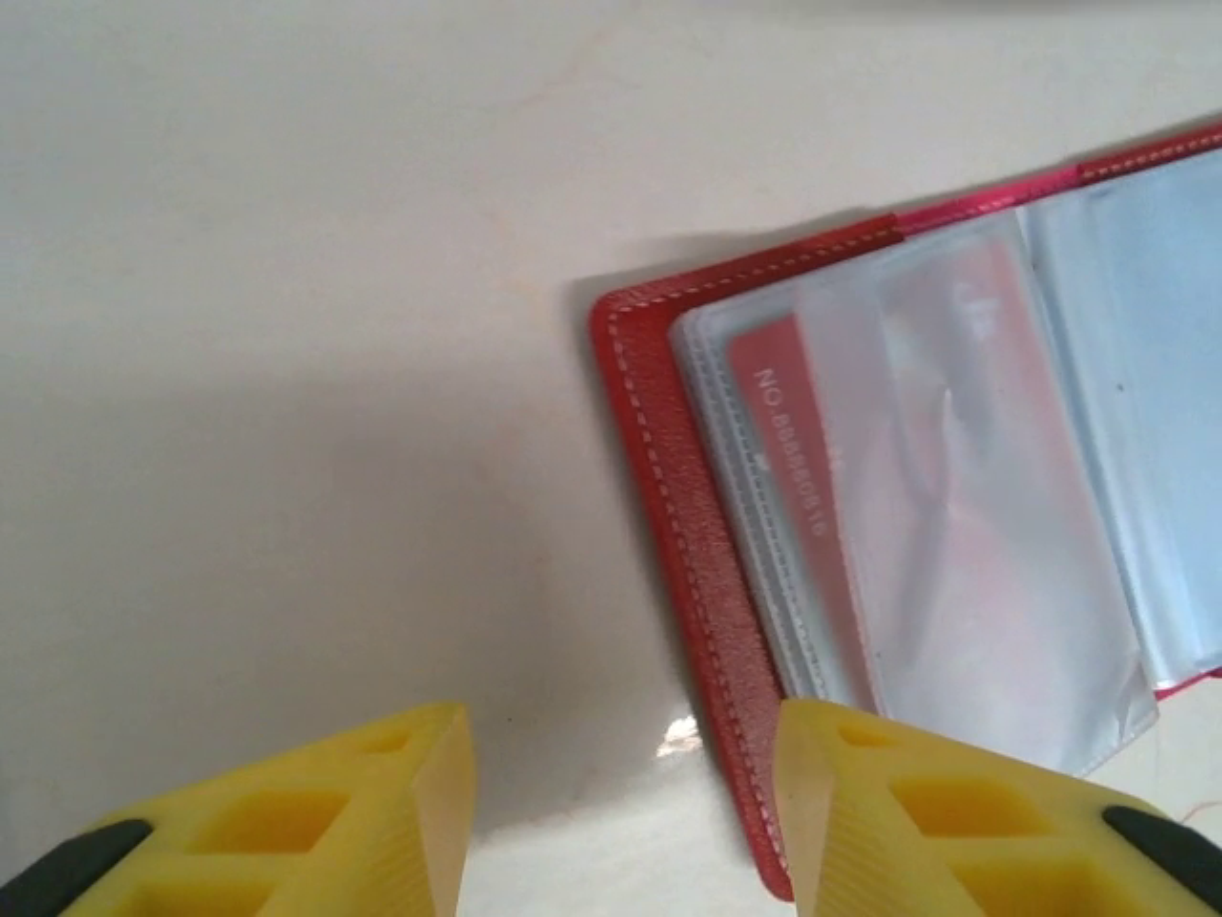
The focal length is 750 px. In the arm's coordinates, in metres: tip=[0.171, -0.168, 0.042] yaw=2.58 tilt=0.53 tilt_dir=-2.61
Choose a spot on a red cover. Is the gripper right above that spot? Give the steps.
Red cover: at (631, 319)
Where the gripper would land: (577, 674)
Gap right in the image: about 0.009 m
Gap up in the image: about 0.057 m
Image right, in the arm's axes = (cos(yaw), sin(yaw)) = (cos(2.58), sin(2.58)) = (-0.846, 0.533)
Image up, in the arm's axes = (-sin(yaw), cos(yaw)) = (-0.533, -0.846)
Move = gap right * image right + gap up * image up = 0.009 * (-0.846, 0.533) + 0.057 * (-0.533, -0.846) = (-0.038, -0.043) m
Target = tip + move = (0.171, -0.168) + (-0.038, -0.043) = (0.133, -0.211) m
Distance to move = sqrt((-0.038)^2 + (-0.043)^2) = 0.057 m
Lined up (within 0.02 m)? 0.057 >= 0.02, so no
